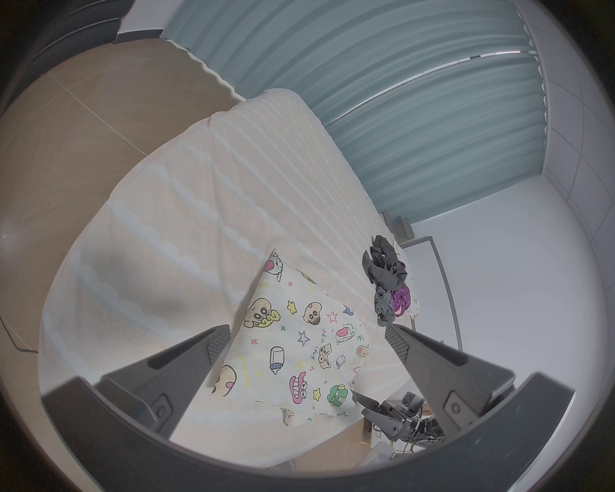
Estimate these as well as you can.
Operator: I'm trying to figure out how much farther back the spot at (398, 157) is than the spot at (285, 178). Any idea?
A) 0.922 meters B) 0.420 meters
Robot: A
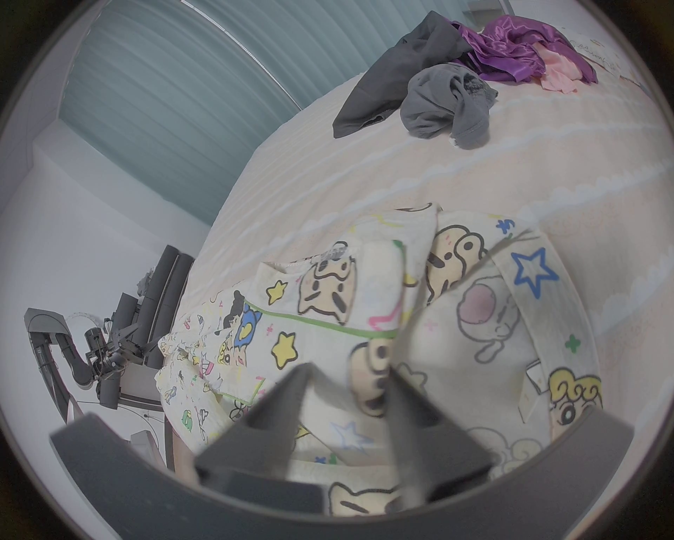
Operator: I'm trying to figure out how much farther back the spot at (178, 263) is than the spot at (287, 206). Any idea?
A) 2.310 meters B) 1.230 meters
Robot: B
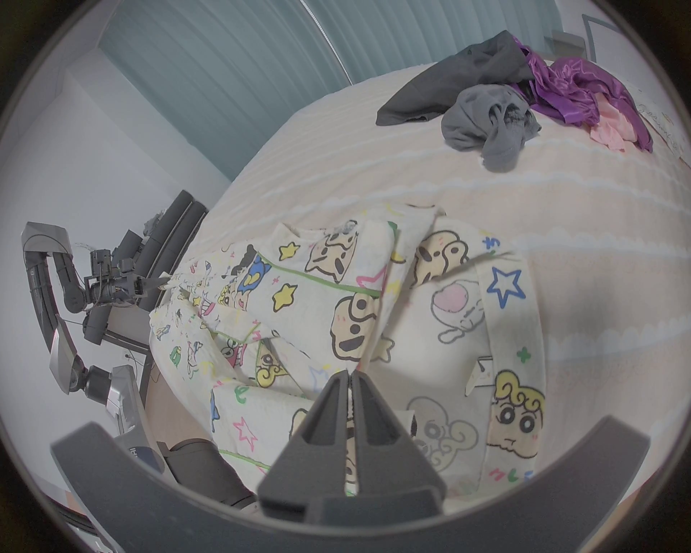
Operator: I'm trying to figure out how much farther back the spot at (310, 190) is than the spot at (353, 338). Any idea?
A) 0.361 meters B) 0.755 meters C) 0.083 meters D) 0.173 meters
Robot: D
